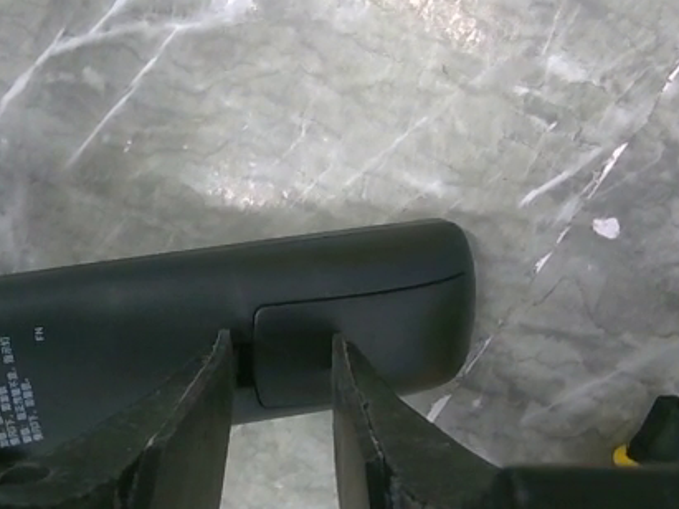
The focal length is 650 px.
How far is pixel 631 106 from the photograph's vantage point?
170mm

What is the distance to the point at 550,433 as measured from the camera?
0.623ft

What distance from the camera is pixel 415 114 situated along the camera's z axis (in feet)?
0.599

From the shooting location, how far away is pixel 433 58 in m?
0.179

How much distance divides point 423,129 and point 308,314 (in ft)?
0.215

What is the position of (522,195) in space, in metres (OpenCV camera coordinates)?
(0.049, -0.016, 0.180)

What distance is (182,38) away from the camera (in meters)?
0.194

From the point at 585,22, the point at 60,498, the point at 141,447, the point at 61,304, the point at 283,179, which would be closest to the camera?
the point at 60,498

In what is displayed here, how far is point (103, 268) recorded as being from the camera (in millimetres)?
148

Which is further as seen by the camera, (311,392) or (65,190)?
(65,190)

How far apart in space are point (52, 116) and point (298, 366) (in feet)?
0.407

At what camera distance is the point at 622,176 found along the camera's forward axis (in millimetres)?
174

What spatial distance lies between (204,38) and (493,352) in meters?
0.125

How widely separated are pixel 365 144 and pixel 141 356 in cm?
8.6

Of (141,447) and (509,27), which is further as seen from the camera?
(509,27)

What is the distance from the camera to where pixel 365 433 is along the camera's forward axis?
91 millimetres

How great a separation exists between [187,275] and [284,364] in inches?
1.20

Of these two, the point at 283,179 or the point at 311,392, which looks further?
the point at 283,179

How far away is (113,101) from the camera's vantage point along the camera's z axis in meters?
0.202

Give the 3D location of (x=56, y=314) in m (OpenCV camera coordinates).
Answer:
(-0.062, 0.013, 0.138)

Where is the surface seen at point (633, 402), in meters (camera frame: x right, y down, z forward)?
(0.081, 0.041, 0.183)

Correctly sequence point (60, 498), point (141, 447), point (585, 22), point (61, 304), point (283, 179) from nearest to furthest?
point (60, 498) → point (141, 447) → point (61, 304) → point (585, 22) → point (283, 179)
